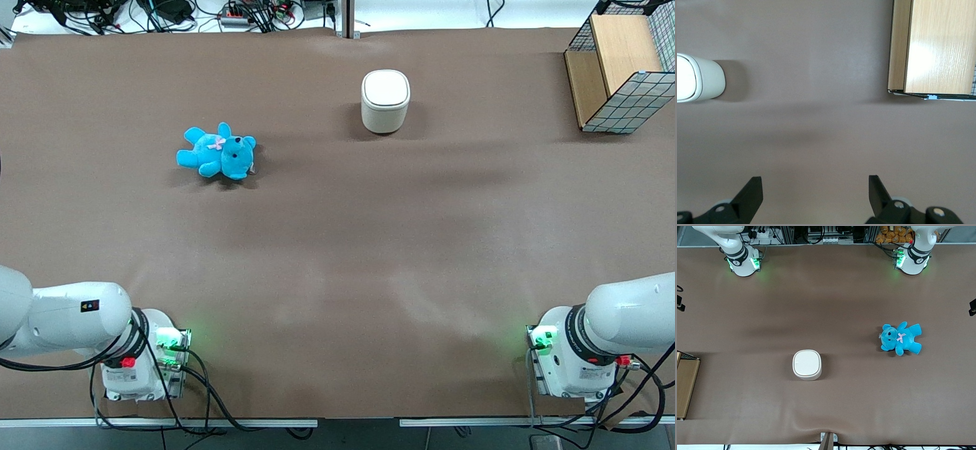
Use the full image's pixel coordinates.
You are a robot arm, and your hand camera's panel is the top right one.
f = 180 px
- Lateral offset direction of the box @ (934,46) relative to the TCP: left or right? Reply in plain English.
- I'd say right.
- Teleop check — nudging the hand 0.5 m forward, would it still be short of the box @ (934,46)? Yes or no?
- no
